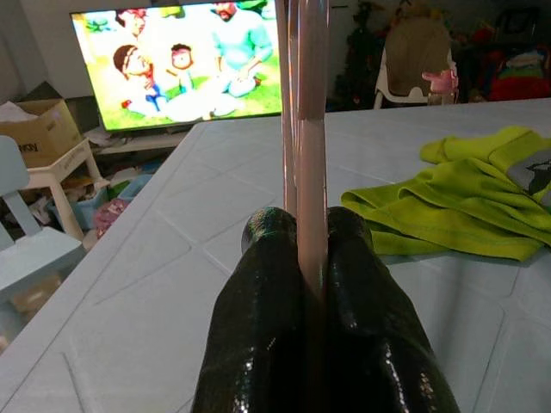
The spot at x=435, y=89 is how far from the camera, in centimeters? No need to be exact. 108 centimeters
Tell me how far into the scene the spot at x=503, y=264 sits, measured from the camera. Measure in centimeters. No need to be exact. 24 centimeters
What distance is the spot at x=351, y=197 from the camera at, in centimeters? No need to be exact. 34 centimeters
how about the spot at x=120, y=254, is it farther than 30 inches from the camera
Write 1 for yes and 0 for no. 0
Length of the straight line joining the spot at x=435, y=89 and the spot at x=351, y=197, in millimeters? 919 millimeters
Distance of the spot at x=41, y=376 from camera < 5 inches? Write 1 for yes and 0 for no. 0
